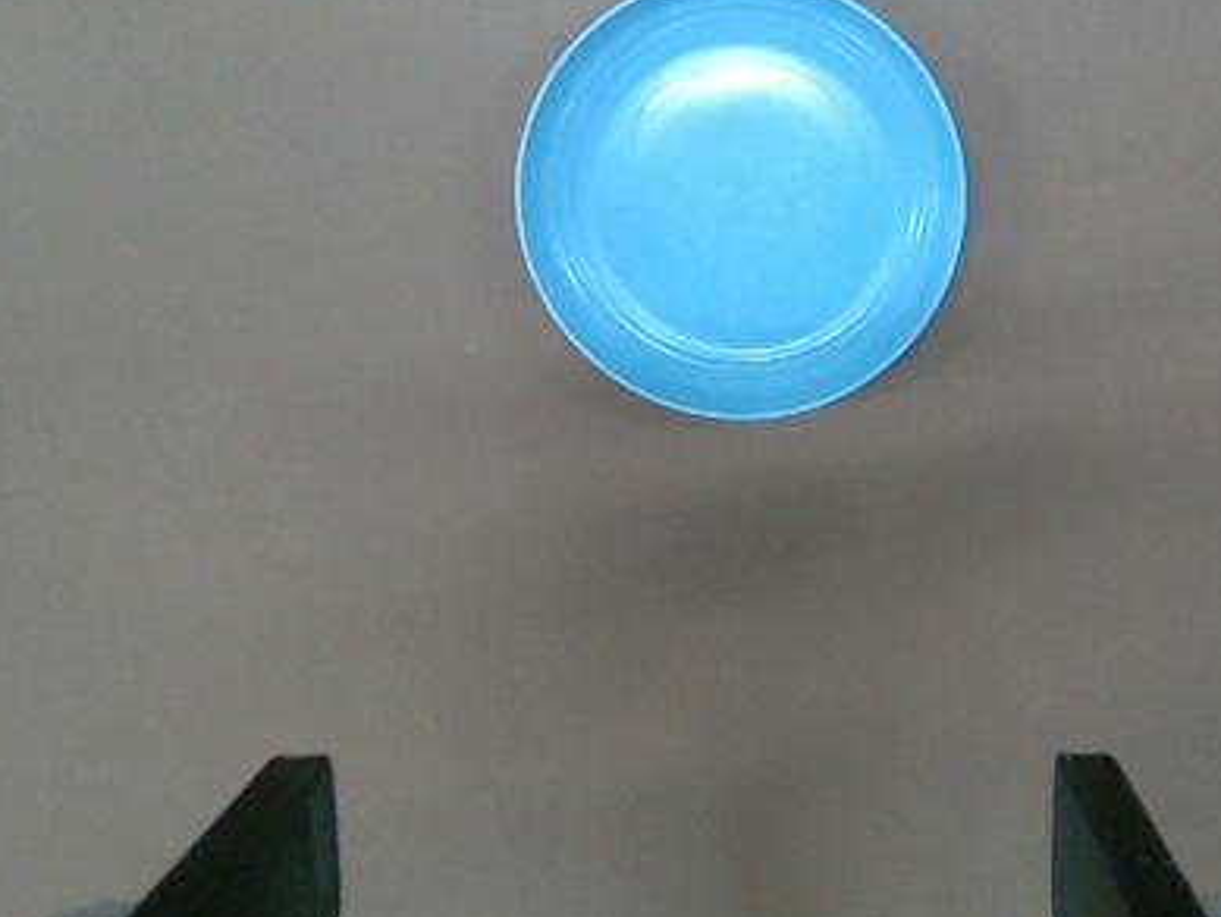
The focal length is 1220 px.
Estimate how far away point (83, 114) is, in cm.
55.0
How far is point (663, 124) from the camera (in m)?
0.542
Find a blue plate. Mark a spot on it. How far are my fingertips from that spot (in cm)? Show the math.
Where the fingertips would meet: pixel (699, 781), depth ≈ 16.4 cm
Blue plate: pixel (742, 183), depth ≈ 54.7 cm
Forward = object depth - fingertip depth = 54.7 - 16.4 = 38.3 cm
Right of the fingertips ≈ -0.5 cm
Down from the fingertips ≈ -12.4 cm
Straight-line distance = √(forward² + right² + down²) = √(38.3² + (-0.5)² + (-12.4)²) = 40.3 cm
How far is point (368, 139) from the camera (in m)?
0.550
